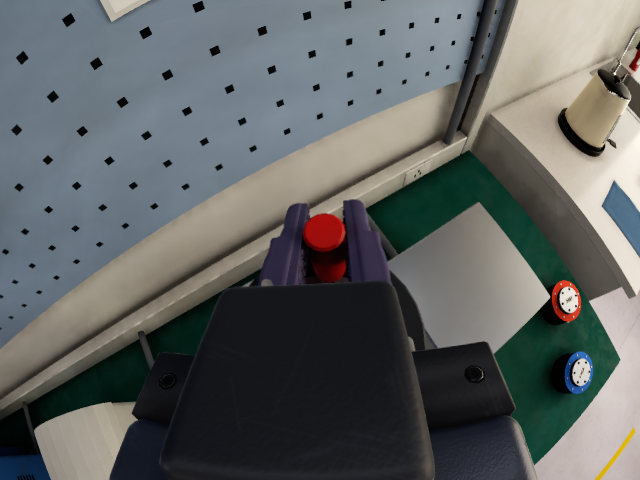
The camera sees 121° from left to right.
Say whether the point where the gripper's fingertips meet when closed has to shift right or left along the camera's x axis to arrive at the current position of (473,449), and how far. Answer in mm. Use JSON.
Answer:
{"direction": "right", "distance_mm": 23}

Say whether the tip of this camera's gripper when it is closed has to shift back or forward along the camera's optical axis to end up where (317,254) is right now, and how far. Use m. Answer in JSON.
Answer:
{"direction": "back", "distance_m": 0.040}

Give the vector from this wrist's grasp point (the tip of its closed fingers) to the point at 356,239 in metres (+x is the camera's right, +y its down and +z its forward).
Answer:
(0.011, 0.014, -0.044)

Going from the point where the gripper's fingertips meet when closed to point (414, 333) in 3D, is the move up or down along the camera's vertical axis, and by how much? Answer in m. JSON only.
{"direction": "down", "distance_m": 0.064}

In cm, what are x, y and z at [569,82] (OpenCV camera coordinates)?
(92.6, -58.5, 74.0)

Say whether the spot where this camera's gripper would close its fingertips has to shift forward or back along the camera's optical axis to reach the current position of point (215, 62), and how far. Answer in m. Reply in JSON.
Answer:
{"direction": "forward", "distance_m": 0.077}

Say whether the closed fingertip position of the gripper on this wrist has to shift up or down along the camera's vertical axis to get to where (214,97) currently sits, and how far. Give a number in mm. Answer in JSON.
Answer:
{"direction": "up", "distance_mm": 135}

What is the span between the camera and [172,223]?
1.381ft

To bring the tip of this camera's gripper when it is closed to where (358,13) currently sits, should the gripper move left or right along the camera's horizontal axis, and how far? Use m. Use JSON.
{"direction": "right", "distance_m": 0.039}

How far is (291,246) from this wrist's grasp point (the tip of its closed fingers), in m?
0.05

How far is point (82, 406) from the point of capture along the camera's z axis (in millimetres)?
506

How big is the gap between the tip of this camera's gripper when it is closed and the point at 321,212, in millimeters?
414

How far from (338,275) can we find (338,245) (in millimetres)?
39

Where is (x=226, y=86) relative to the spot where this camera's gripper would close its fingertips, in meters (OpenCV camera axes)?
(-0.100, -0.145, 0.107)

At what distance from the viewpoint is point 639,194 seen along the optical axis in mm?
538

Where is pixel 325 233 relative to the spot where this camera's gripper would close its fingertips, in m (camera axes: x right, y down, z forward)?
(-0.001, 0.011, -0.043)

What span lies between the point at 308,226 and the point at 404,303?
0.07 meters

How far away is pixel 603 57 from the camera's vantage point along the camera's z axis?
2.609ft

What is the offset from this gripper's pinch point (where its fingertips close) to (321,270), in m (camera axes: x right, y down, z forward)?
(-0.003, 0.029, -0.020)

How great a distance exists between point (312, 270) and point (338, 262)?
0.03 metres
